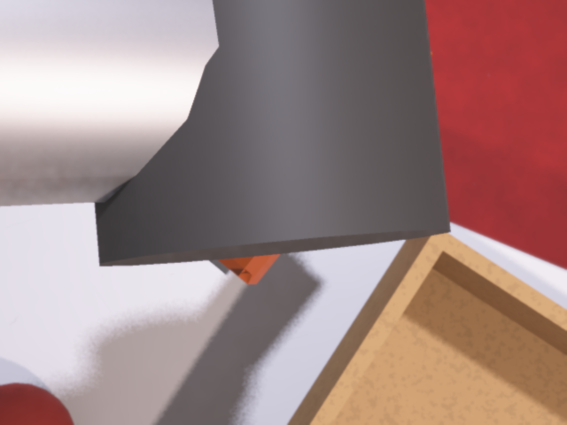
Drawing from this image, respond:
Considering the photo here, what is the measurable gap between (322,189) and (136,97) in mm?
41

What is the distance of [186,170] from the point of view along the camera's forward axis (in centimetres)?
17.5

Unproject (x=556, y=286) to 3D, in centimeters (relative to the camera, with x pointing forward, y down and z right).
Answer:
(62.3, 5.4, 19.8)

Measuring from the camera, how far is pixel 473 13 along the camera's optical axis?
145.5cm

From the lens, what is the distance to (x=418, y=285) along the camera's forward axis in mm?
504

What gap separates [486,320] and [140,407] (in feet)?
0.842

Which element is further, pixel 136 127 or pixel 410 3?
pixel 410 3

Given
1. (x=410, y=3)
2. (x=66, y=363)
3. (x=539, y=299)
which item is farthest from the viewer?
(x=66, y=363)

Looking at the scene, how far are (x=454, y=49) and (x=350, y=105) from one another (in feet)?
4.353

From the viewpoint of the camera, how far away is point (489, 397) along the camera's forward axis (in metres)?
0.614

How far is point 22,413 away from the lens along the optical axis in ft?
1.806

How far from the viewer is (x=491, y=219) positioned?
56.23 inches

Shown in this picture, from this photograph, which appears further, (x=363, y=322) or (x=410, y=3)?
(x=363, y=322)

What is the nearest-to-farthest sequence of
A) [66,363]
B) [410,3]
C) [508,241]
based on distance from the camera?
[410,3]
[66,363]
[508,241]

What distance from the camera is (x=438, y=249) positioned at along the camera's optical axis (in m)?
0.505

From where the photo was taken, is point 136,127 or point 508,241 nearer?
point 136,127

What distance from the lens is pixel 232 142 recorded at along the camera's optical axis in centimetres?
17.2

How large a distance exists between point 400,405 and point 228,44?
0.481 m

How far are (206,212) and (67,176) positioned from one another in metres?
0.029

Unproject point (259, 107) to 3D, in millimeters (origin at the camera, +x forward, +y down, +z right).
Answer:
(173, -21, -5)

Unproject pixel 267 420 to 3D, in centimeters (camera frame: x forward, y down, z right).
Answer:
(61.6, 14.9, -1.2)

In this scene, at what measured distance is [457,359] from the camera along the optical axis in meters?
0.616

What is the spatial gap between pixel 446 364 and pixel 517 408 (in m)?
0.060
